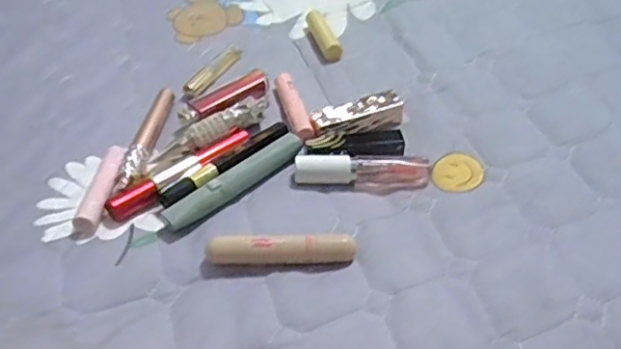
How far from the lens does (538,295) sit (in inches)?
15.93

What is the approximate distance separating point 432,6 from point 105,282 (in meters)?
0.456

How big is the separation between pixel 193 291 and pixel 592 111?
37.8 cm

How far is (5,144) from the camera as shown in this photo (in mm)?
528

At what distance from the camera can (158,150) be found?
1.739 ft

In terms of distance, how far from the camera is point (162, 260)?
17.29 inches

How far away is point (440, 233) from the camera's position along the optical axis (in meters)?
0.453

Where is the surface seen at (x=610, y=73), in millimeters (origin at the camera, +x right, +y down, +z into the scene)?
(288, -95, 592)

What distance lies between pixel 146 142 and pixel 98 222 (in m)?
0.091

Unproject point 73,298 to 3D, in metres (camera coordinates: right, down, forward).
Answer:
(-0.158, 0.084, 0.414)

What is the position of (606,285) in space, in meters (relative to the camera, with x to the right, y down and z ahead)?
(0.200, 0.075, 0.405)

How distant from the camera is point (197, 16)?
66.6cm

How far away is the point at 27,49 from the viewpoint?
63.2 centimetres

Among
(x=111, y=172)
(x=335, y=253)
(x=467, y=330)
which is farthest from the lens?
(x=111, y=172)

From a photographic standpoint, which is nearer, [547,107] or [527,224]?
[527,224]

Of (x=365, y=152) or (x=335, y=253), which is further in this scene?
(x=365, y=152)

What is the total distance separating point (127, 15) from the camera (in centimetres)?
67.3

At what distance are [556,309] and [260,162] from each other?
0.239m

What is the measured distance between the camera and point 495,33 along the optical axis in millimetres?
641

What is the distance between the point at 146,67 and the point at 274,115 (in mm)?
145

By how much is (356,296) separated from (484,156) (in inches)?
7.02

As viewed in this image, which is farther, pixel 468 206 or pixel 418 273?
pixel 468 206

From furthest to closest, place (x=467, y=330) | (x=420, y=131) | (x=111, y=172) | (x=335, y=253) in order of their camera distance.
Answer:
(x=420, y=131)
(x=111, y=172)
(x=335, y=253)
(x=467, y=330)
